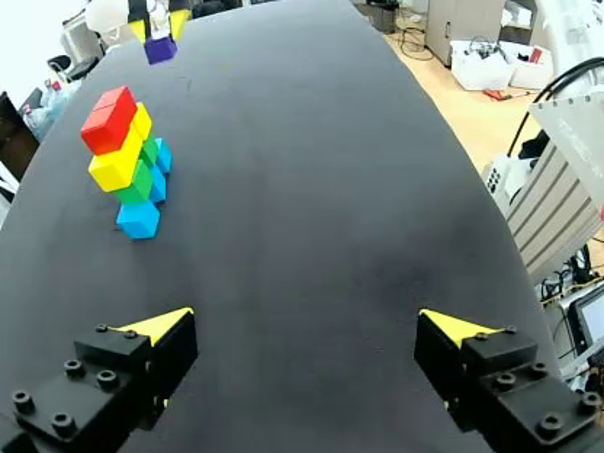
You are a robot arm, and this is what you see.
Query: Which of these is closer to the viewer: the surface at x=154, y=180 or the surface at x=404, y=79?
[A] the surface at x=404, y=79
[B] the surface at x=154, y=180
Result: B
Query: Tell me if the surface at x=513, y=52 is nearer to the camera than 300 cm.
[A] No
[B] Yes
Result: B
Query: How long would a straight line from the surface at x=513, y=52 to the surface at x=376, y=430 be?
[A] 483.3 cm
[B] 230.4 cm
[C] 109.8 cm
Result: B
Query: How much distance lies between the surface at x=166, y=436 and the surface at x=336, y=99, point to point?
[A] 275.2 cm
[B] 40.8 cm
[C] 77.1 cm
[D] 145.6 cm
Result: B
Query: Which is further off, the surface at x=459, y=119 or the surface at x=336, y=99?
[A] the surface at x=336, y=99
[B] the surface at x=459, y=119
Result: B
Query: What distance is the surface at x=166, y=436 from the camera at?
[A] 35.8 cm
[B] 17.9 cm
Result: B
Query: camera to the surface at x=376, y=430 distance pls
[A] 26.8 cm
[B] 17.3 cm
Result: B
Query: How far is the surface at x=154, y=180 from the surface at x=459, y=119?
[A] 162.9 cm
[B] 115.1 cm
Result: A
